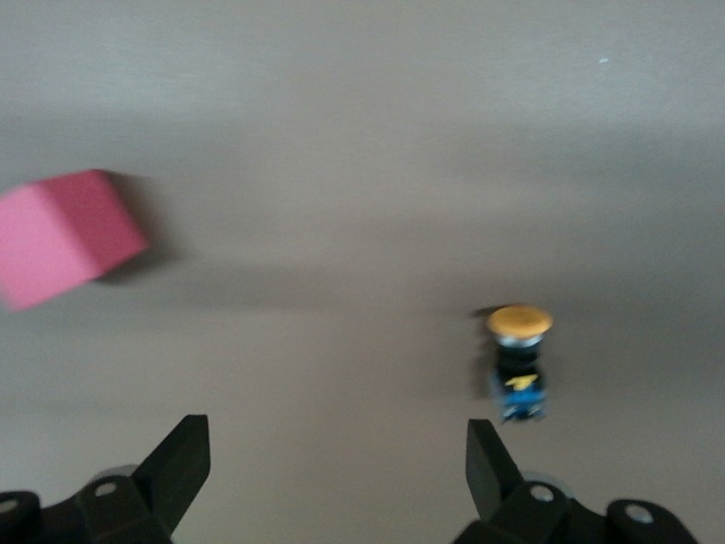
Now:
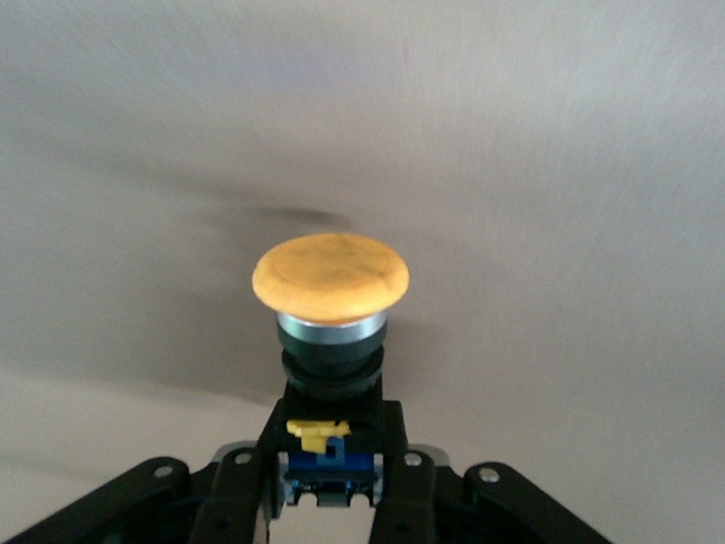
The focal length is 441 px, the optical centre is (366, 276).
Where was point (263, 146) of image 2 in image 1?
[473, 277]
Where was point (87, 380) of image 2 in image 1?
[383, 402]
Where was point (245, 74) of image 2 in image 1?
[465, 250]
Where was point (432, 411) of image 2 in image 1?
[562, 385]
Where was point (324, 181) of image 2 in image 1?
[501, 286]
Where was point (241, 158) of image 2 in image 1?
[464, 283]
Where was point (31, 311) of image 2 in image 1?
[358, 371]
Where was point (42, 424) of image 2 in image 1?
[356, 432]
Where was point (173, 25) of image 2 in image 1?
[435, 238]
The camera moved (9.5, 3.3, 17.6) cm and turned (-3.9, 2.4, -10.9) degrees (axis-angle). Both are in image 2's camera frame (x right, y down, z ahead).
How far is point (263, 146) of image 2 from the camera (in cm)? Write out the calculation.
Same point in image 1: (473, 277)
Lens distortion: small
Without the rotation = (473, 277) rotated by (3.9, -2.4, 10.9) degrees = (455, 266)
Parallax in x = 455 − 263 = 192 px
Pixels from centre = 455 − 366 = 89 px
Depth = (focal length × move right − pixels from centre × move ahead) / parallax = (441 × 9.5 − 89 × 17.6) / 192 = (4189.5 − 1566.4) / 192 = 2623.1 / 192 = 13.7 cm
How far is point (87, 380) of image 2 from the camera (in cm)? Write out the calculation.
Same point in image 1: (383, 402)
Lens distortion: small
Without the rotation = (383, 402) rotated by (3.9, -2.4, 10.9) degrees = (344, 369)
Parallax in x = 344 − 87 = 257 px
Pixels from centre = 344 − 366 = -22 px
Depth = (focal length × move right − pixels from centre × move ahead) / parallax = (441 × 9.5 − (-22) × 17.6) / 257 = (4189.5 − (-387.2)) / 257 = 4576.7 / 257 = 17.8 cm
